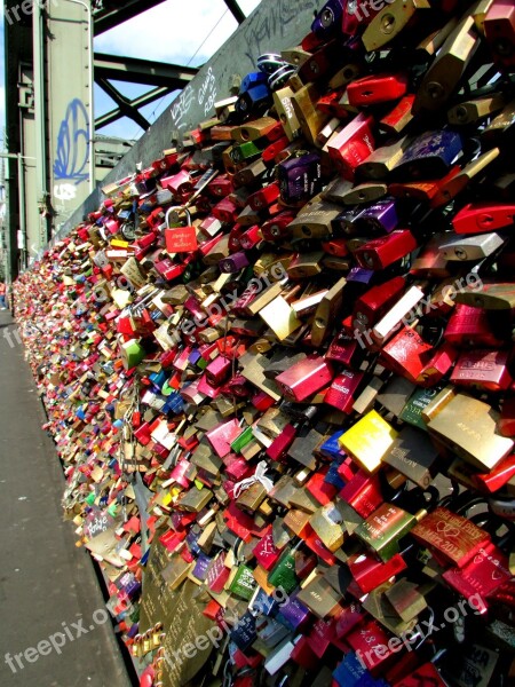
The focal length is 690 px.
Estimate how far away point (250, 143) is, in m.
1.027
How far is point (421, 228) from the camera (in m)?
0.918
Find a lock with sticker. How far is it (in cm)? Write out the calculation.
Position in the image: (180, 234)
Endpoints: (175, 207), (183, 252)
Apparent size = √((183 − 175)² + (252 − 207)²) = 46 px
True size ≈ 7.5 cm
Distance from the camera = focal length × true size ÷ apparent size = 690 × 7.5 ÷ 46 = 112.5 cm
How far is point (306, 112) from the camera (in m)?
0.955
